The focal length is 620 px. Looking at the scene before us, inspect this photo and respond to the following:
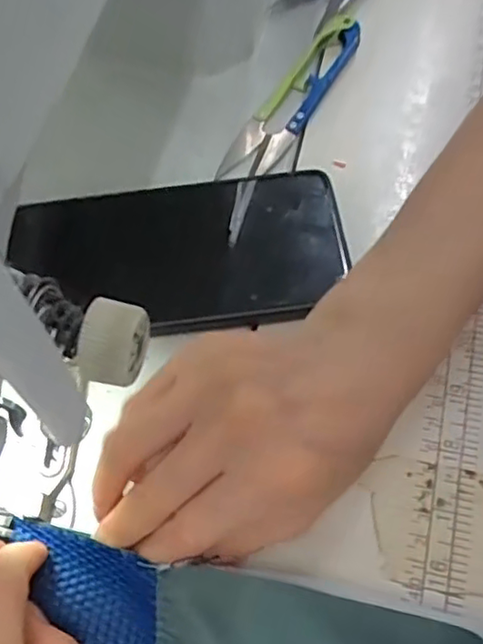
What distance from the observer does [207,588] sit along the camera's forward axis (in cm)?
21.5

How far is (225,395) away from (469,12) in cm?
29.6

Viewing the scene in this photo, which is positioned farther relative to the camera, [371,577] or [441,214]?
[441,214]

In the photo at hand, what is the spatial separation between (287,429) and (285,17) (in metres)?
0.279

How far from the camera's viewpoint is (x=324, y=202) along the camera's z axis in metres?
0.313

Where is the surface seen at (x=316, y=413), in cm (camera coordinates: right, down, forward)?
(2.5, 3.2, 21.1)

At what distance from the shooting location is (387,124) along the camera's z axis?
1.145 ft

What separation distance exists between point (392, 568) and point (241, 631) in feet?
0.220

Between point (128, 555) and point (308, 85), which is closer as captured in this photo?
point (128, 555)

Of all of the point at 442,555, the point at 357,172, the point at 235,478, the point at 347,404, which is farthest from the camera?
the point at 357,172

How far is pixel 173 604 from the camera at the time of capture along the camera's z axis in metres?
0.212

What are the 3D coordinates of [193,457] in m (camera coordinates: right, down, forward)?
(-0.016, 0.046, 0.203)

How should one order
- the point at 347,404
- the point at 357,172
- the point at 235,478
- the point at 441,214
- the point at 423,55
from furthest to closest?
the point at 423,55 > the point at 357,172 > the point at 441,214 > the point at 347,404 > the point at 235,478

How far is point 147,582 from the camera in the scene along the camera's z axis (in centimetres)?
21.6

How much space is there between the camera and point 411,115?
13.87 inches

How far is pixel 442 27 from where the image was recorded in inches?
14.86

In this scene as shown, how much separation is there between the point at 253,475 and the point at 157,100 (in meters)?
0.242

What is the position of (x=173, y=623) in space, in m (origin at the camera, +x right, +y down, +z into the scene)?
(-0.025, 0.110, 0.210)

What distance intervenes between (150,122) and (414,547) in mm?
262

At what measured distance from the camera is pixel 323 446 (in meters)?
0.205

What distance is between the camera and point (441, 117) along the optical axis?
351 mm

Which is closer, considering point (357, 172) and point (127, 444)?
point (127, 444)
